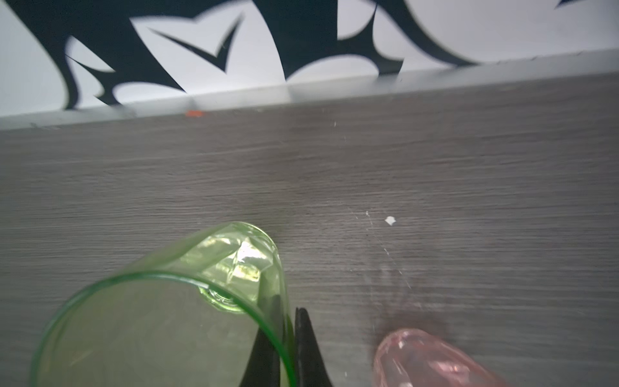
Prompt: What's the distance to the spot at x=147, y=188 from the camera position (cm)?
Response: From the viewpoint of this photo, the spot at x=147, y=188 is 23.2 centimetres away.

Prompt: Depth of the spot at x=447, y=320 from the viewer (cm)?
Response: Seen from the camera, the spot at x=447, y=320 lies at a depth of 16.8 centimetres.

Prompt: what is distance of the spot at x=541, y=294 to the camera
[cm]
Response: The spot at x=541, y=294 lies at roughly 16.1 centimetres from the camera.

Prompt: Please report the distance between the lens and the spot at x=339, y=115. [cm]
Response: The distance between the camera and the spot at x=339, y=115 comes out to 21.1 centimetres.

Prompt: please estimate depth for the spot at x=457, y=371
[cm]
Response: The camera sees the spot at x=457, y=371 at a depth of 15.9 centimetres.

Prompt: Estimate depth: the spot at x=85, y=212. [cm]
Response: Looking through the camera, the spot at x=85, y=212 is about 24.0 centimetres away.

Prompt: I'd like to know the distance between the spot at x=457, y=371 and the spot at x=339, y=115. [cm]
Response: Straight-line distance, the spot at x=457, y=371 to the spot at x=339, y=115: 21.6 centimetres.

